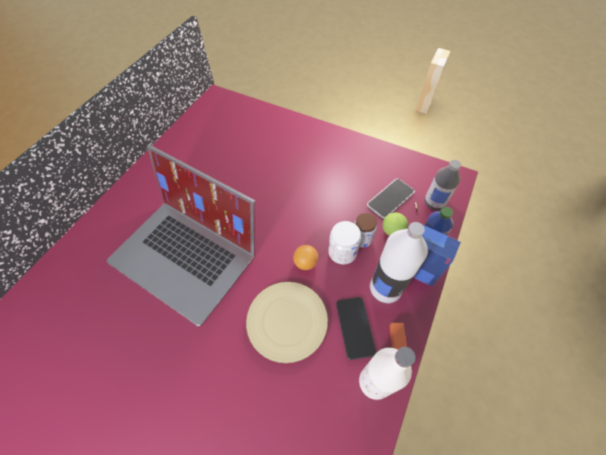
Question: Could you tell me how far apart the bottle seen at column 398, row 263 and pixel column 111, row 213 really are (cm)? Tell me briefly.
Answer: ~89.0 centimeters

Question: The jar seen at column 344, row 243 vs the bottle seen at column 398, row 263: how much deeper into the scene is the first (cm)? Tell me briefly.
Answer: Approximately 16.6 centimeters.

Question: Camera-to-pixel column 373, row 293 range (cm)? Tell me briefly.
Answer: Around 92.7 centimeters.

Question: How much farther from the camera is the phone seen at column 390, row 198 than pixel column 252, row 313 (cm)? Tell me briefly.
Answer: Looks like 19.2 centimeters.

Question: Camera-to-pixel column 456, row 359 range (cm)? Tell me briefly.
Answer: The depth is 148.8 centimeters.

